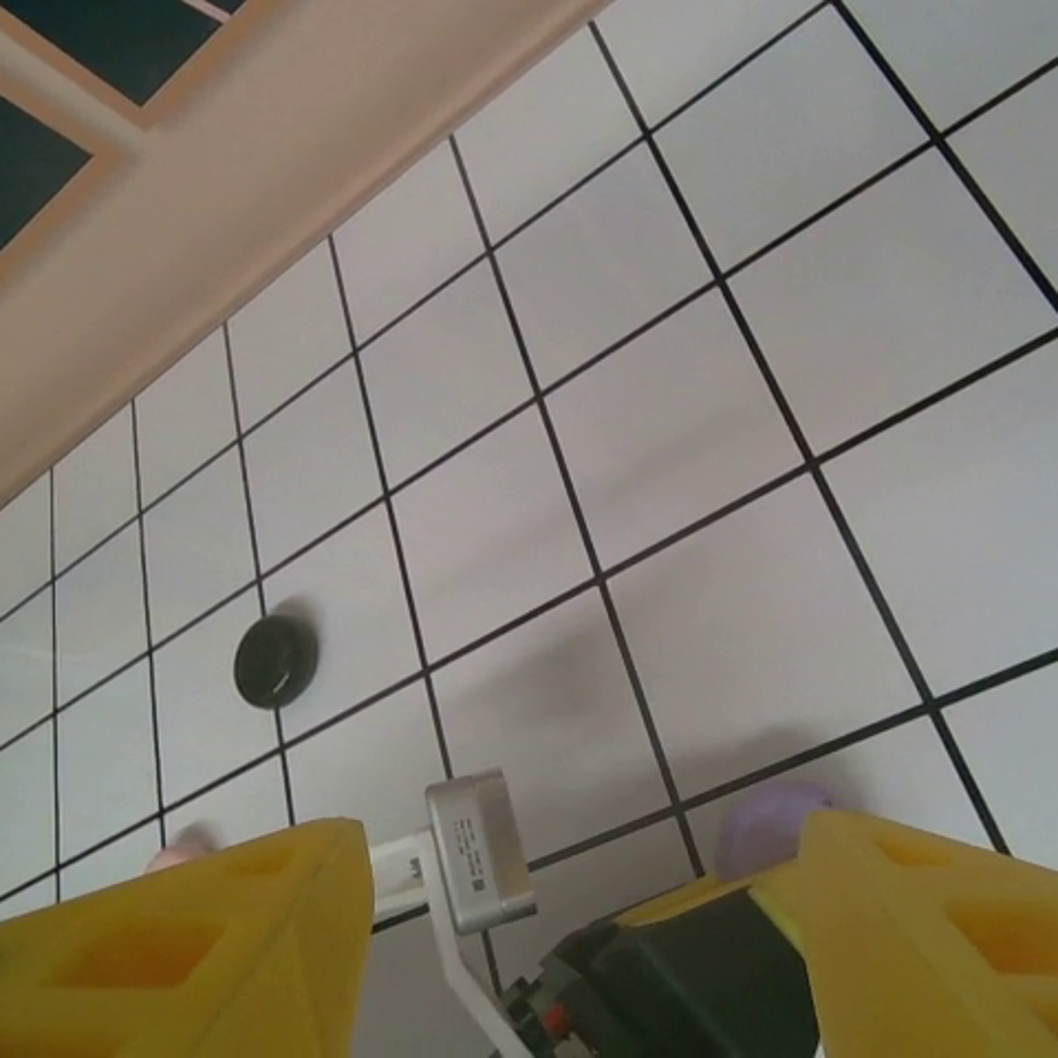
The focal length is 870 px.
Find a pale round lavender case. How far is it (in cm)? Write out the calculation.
Position in the image: (772, 829)
Edges: (718, 874), (808, 783)
Size in pixels = √((808 − 718)² + (874 − 783)²) = 128 px
True size ≈ 4.4 cm
Depth = focal length × true size ÷ size in pixels = 870 × 4.4 ÷ 128 = 29.9 cm
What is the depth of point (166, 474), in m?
0.57
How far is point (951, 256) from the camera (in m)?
0.33
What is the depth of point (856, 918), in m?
0.08
